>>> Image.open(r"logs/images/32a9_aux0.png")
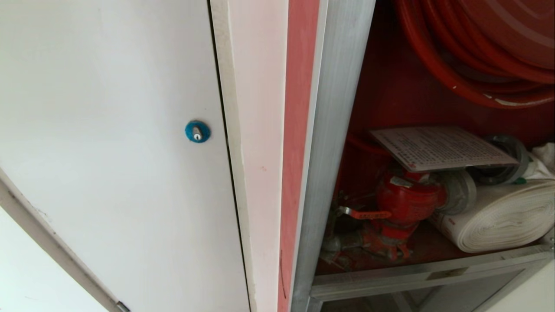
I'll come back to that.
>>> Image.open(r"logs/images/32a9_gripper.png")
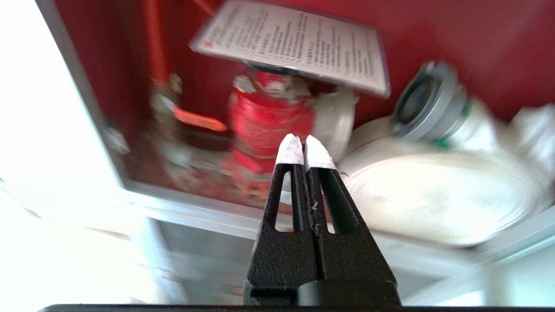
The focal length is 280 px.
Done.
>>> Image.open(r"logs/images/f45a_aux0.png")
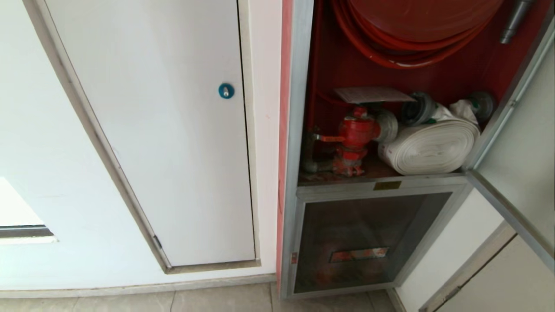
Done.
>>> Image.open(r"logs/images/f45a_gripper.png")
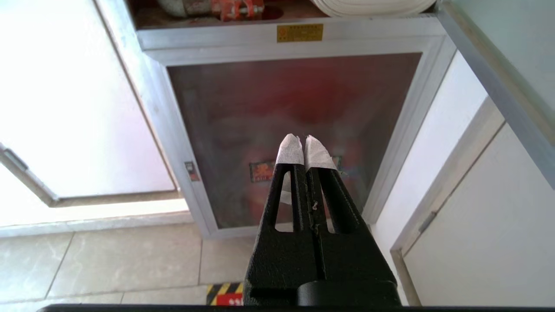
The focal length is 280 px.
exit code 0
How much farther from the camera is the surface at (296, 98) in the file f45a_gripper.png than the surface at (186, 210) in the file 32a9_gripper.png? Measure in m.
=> 0.210
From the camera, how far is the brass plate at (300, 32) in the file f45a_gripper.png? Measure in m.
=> 0.550
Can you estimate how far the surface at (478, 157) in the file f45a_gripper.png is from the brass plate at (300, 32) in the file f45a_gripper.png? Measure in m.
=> 0.468
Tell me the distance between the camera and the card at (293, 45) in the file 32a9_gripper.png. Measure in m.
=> 0.287
